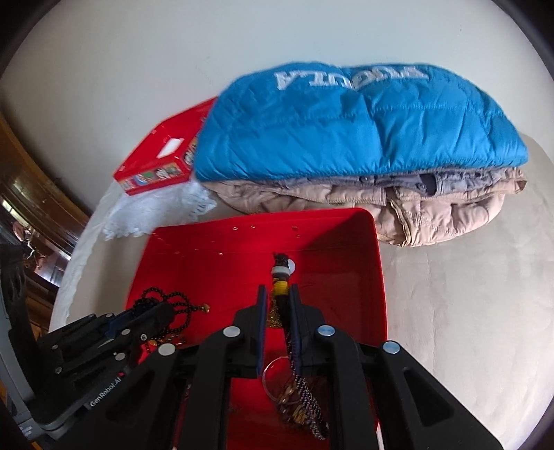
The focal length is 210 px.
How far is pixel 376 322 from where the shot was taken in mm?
132

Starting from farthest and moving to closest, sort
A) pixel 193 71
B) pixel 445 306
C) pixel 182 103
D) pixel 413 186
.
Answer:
pixel 182 103 > pixel 193 71 > pixel 413 186 > pixel 445 306

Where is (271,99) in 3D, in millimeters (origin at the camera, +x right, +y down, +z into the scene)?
(-6, -178, 238)

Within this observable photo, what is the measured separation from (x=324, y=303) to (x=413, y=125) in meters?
0.205

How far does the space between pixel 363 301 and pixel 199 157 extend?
10.52 inches

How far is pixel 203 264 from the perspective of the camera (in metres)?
0.271

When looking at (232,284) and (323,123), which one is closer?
(323,123)

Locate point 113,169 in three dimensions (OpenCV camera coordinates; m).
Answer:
(-0.737, -0.300, 0.718)

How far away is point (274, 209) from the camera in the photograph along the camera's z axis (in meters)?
0.270

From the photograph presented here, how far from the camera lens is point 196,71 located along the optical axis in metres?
0.373

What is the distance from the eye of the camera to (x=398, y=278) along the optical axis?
18.8cm

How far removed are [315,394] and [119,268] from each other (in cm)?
39.2

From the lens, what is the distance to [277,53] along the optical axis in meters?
0.326

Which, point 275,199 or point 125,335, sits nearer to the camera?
point 125,335

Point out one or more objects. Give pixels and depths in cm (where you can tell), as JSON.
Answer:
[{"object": "tasselled cord necklace", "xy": [281, 277]}, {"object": "beige padded jacket", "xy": [433, 211], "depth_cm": 18.5}]

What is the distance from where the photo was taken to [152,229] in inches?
13.31

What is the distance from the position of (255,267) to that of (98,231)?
0.528 metres

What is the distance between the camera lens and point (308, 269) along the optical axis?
0.225m
